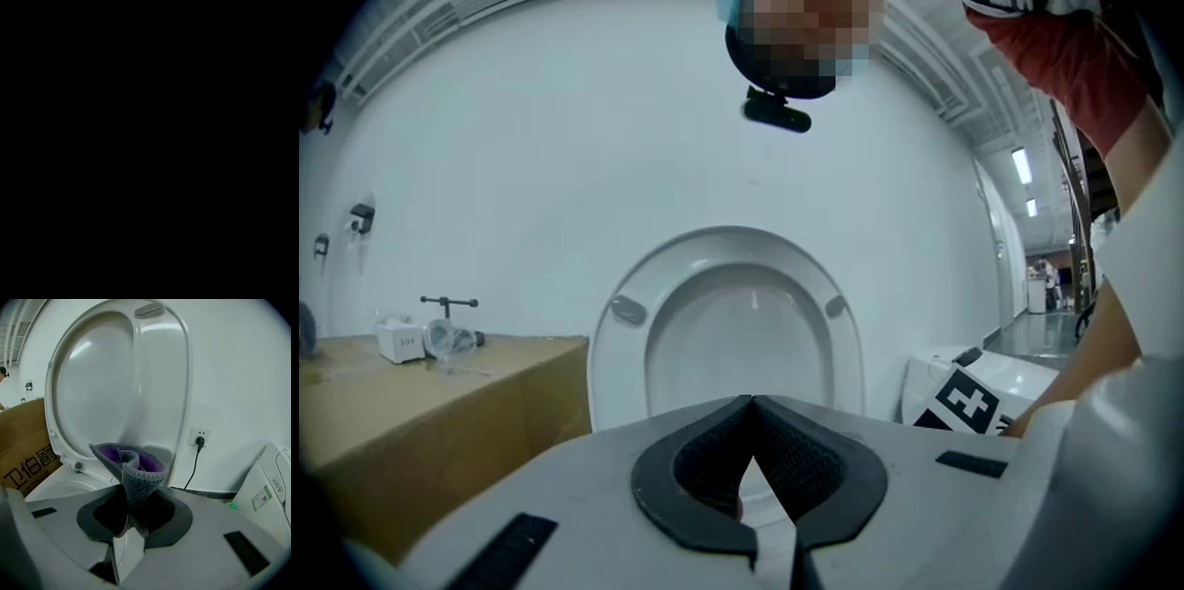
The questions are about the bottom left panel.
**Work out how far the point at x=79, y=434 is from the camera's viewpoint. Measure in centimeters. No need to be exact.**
The distance from the camera to the point at x=79, y=434 is 17 cm.

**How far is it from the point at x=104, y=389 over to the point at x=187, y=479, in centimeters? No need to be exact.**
Taking depth into account, the point at x=104, y=389 and the point at x=187, y=479 are 52 cm apart.

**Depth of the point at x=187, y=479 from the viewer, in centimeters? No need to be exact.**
Looking through the camera, the point at x=187, y=479 is about 43 cm away.

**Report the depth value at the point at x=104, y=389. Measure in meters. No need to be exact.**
The point at x=104, y=389 appears at a camera distance of 0.12 m.

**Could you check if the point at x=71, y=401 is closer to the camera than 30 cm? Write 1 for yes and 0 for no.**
1

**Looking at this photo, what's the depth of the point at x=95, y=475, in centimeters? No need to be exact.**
The z-distance from the camera to the point at x=95, y=475 is 19 cm.

